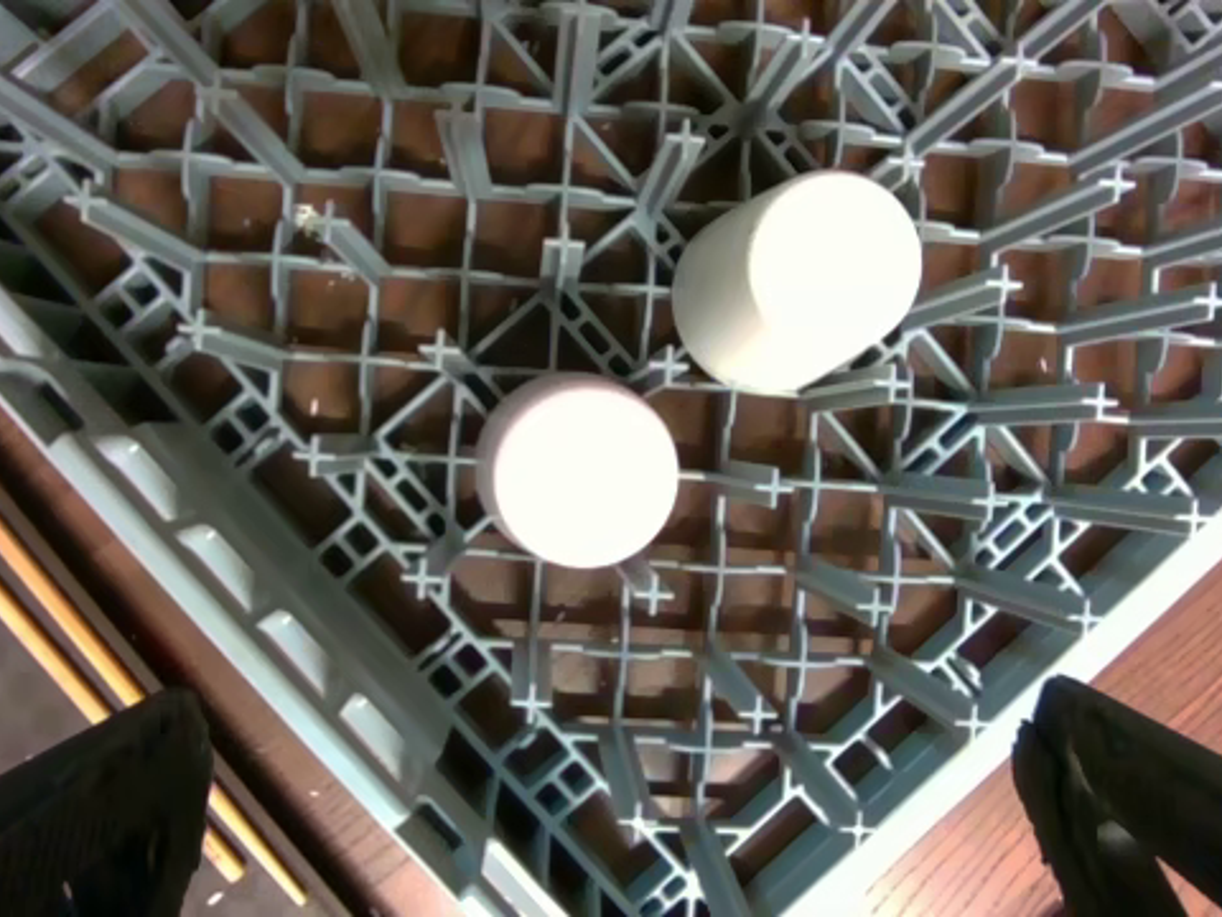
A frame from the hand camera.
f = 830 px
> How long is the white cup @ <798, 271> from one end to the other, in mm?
~90 millimeters.
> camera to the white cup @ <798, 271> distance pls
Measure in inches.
~10.1 inches.
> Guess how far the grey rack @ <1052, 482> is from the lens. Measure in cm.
~35.9 centimeters.
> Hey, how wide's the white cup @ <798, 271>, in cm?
~6.1 centimeters.
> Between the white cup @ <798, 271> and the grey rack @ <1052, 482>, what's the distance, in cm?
~18.3 centimeters.
